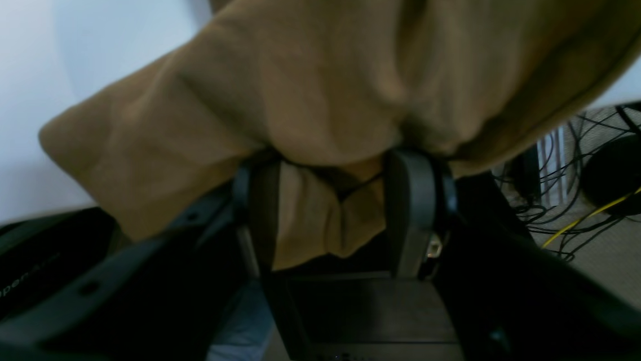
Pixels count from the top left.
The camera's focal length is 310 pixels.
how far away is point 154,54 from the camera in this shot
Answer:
Approximately 0.134 metres
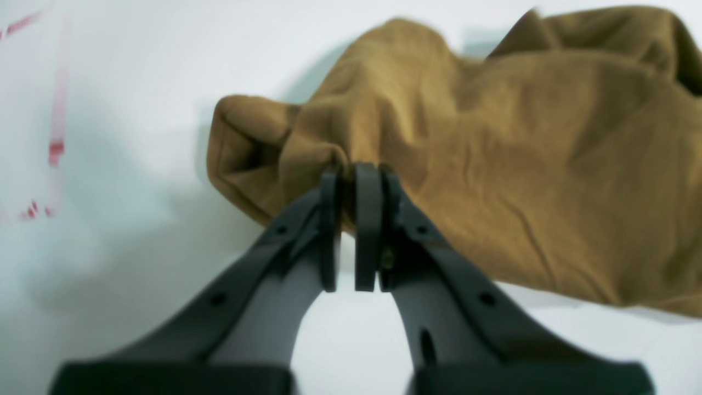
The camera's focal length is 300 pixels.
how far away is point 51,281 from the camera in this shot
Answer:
Approximately 0.166 metres
